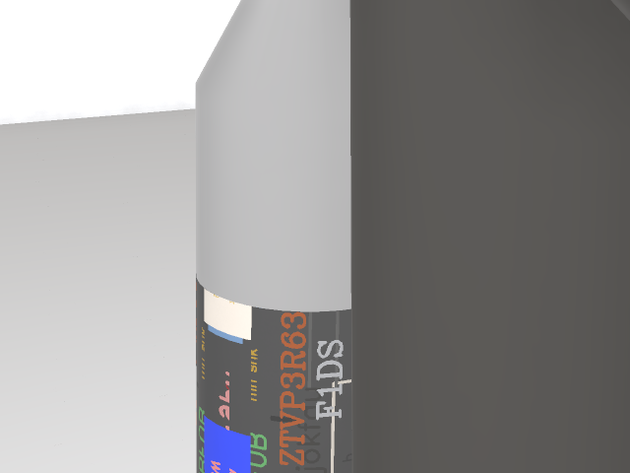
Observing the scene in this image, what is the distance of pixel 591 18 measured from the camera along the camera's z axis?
421mm

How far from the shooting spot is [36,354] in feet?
10.093

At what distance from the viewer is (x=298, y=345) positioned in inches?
30.76

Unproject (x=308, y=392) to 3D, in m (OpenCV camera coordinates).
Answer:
(-0.002, 0.060, 0.787)

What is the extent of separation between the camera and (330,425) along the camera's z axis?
2.602 feet

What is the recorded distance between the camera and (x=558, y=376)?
430mm

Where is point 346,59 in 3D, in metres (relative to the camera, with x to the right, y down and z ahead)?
(0.012, -0.066, 0.759)

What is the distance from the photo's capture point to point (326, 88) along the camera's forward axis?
2.477 ft

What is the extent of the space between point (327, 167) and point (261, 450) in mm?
119

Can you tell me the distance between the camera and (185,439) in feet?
9.149

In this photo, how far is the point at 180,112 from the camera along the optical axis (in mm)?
4429

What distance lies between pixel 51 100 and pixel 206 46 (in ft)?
1.171

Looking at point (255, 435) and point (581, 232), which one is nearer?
point (581, 232)

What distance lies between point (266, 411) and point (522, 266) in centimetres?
37.6

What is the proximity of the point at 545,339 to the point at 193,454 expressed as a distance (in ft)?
7.667

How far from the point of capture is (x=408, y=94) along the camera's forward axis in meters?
0.433

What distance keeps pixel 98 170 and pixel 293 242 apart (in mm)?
3260

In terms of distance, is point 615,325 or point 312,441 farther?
point 312,441

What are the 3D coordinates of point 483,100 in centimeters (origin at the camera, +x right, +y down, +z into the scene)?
(3.5, -2.8, 42.4)

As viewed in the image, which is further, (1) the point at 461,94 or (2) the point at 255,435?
(2) the point at 255,435

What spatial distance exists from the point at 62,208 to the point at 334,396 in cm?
301.6
